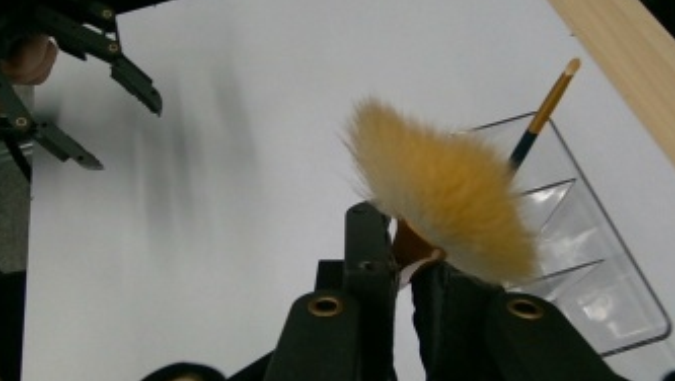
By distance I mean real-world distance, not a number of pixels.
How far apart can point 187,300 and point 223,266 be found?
3.5 centimetres

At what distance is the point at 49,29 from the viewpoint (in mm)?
287

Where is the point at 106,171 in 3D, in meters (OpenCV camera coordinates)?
(-0.201, -0.017, 0.392)

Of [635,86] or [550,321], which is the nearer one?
[550,321]

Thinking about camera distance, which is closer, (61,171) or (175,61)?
(61,171)

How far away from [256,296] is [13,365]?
27.4cm

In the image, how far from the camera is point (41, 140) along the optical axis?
276 mm

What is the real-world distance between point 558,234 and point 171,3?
1.449 feet

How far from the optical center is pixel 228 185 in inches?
14.55

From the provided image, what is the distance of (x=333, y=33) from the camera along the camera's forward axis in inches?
17.19

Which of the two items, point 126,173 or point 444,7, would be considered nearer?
point 126,173

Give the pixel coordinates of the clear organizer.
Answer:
(590, 264)

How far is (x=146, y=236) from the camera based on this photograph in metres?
0.36

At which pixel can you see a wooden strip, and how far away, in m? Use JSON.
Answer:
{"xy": [655, 90], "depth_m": 0.393}

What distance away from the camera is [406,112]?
0.38 m

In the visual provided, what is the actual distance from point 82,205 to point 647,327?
43.2 cm

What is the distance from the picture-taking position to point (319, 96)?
1.321ft

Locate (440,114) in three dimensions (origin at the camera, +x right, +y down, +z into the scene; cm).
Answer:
(8.9, -6.5, 37.7)

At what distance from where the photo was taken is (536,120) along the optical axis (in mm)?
239
